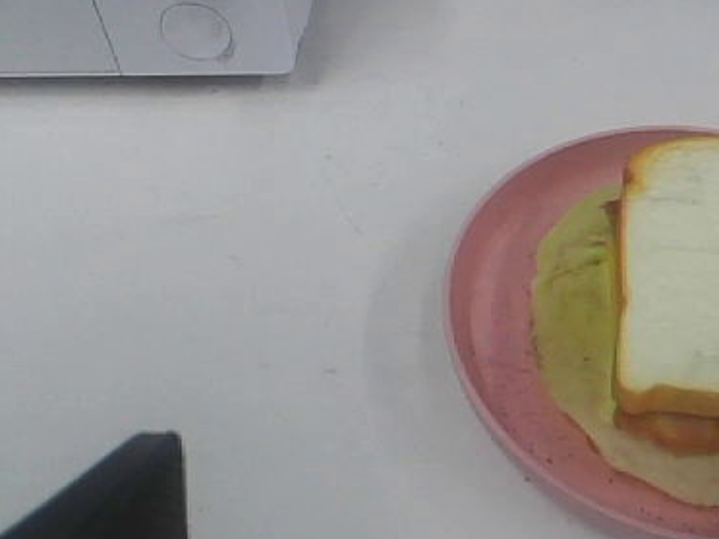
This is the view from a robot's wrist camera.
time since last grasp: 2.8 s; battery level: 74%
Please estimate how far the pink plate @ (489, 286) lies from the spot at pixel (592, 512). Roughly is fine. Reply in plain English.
About 12 cm.
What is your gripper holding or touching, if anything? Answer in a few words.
Nothing that can be seen
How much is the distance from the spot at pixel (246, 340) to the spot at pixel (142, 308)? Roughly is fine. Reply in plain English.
5 cm or so.
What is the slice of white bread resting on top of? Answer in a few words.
Other food on a pink plate
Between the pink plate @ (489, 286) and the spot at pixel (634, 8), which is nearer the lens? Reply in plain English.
The pink plate @ (489, 286), by the look of it.
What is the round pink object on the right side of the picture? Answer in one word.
Plate
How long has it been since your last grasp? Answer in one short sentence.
It has been 2.8 s since my last grasp.
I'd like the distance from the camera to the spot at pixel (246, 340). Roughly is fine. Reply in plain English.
It's roughly 44 cm from the lens.
